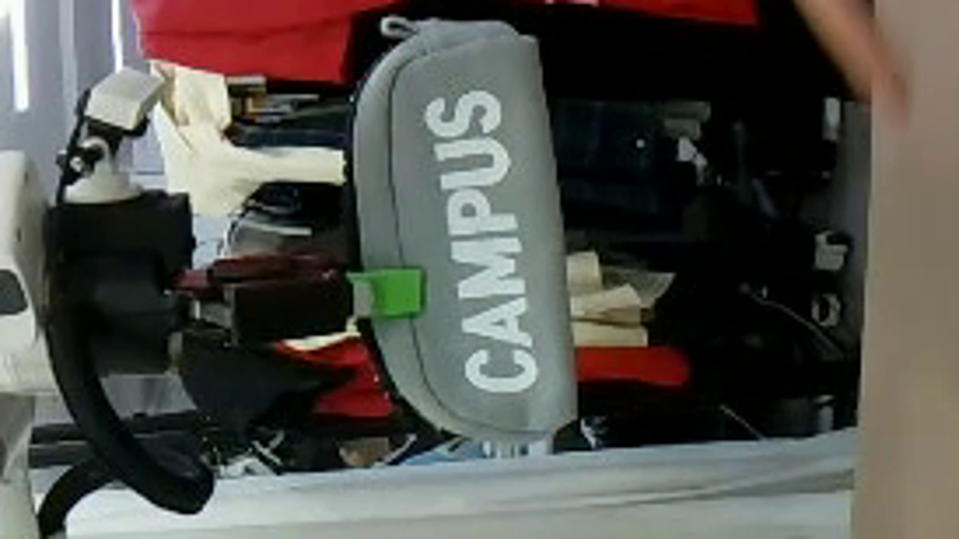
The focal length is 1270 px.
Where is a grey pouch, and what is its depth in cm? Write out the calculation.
Position in the image: (456, 197)
Edge pixels: (437, 24), (481, 438)
Size in the image = sqrt((481 - 437)^2 + (438 - 24)^2) = 416 px
Actual size ≈ 20.2 cm
Depth = focal length * actual size / size in the image = 1270 * 20.2 / 416 = 61.7 cm
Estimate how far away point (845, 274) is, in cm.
293.0
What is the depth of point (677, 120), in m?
1.864
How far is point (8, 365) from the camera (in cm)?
57.3
